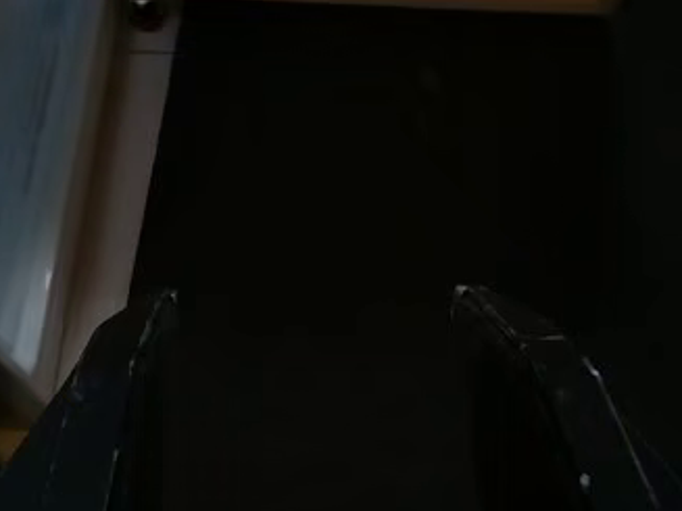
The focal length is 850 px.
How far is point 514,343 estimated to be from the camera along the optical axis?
3.52 inches

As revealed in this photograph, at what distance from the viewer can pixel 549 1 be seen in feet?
2.655

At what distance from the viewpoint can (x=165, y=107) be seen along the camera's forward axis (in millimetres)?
780

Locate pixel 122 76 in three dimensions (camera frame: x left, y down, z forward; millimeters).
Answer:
(211, -173, 801)

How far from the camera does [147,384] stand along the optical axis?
0.083 metres

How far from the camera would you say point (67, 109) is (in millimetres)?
717

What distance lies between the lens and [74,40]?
0.736 metres

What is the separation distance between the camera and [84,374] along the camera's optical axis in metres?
0.080

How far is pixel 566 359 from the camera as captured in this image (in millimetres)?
85

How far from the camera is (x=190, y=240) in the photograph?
71.4cm
